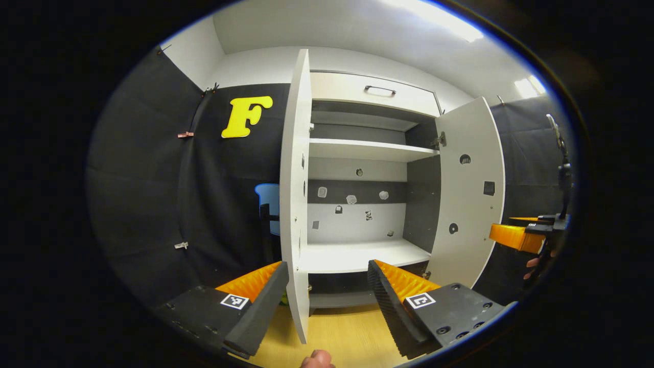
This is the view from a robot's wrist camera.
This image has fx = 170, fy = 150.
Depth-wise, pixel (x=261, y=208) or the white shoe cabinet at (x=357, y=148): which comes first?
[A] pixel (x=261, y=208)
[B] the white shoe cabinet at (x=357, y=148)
[B]
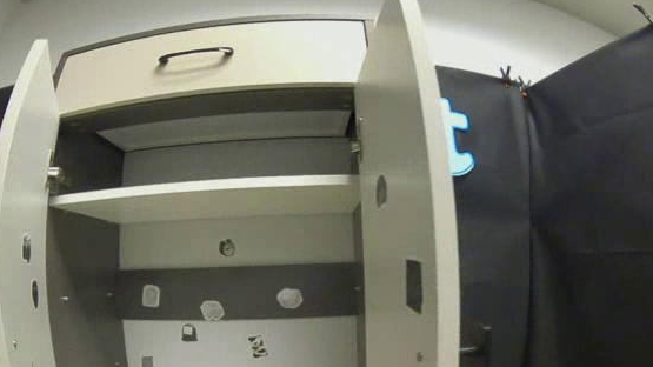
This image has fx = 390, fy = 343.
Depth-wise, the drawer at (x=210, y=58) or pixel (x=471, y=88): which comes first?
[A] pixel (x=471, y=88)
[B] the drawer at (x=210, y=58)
[B]
